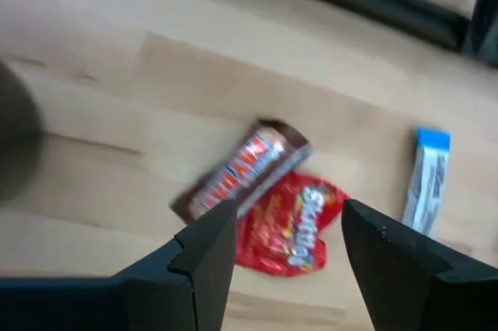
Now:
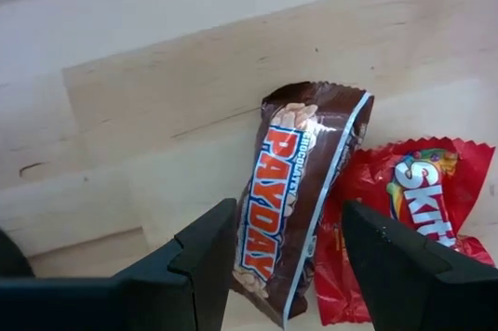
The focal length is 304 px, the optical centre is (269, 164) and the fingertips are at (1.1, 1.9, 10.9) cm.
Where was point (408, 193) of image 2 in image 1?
[304, 204]
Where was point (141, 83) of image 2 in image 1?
[192, 69]
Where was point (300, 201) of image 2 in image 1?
[255, 183]
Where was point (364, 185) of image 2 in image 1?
[285, 189]
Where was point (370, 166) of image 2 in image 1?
[293, 182]
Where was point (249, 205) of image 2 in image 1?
[224, 171]
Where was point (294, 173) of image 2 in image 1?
[259, 166]
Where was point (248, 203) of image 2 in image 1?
[224, 170]
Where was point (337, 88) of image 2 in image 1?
[297, 133]
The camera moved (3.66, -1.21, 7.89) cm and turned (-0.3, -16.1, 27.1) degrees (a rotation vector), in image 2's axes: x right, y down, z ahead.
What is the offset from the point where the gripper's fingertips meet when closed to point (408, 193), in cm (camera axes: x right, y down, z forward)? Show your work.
In image 1: (304, 204)
Lens distortion: small
Without the rotation = (304, 204) rotated by (0.3, 16.1, -27.1) degrees = (408, 163)
Shift in y = 163 − 193 = -30 px
Pixels from centre = 163 − 164 = -1 px
Depth = (focal length × move down − pixels from centre × move ahead) ÷ shift = (304 × (-1.21) − (-1) × 7.89) ÷ (-30) = (-367.84 − (-7.89)) ÷ (-30) = -359.95 ÷ (-30) = 12.0 cm
Right of the camera = (x − centre x) × depth ÷ focal length = (408 − 269) × 12.0 ÷ 304 = 5.5 cm
Down from the camera = (y − centre y) × depth ÷ focal length = (193 − 164) × 12.0 ÷ 304 = 1.1 cm
Offset = (right, down, depth) − fingertips = (5.5, 1.1, 12.0) − (1.1, 1.9, 10.9) = (4.4, -0.8, 1.1) cm
Between the fingers? maybe
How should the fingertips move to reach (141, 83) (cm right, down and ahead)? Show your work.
In image 1: (192, 69)
Lens distortion: small
Without the rotation = (192, 69) rotated by (0.3, 16.1, -27.1) degrees = (243, 96)
Shift in x = 243 − 141 = 102 px
Pixels from centre = 243 − 269 = -26 px
Depth = (focal length × move right − pixels from centre × move ahead) ÷ shift = (304 × 3.66 − (-26) × 7.89) ÷ 102 = (1112.64 − (-205.14)) ÷ 102 = 1317.78 ÷ 102 = 12.9 cm
Right of the camera = (x − centre x) × depth ÷ focal length = (141 − 269) × 12.9 ÷ 304 = -5.4 cm
Down from the camera = (y − centre y) × depth ÷ focal length = (83 − 164) × 12.9 ÷ 304 = -3.4 cm
Offset = (right, down, depth) − fingertips = (-5.4, -3.4, 12.9) − (1.1, 1.9, 10.9) = (-6.5, -5.3, 2.0) cm
Between the fingers? no
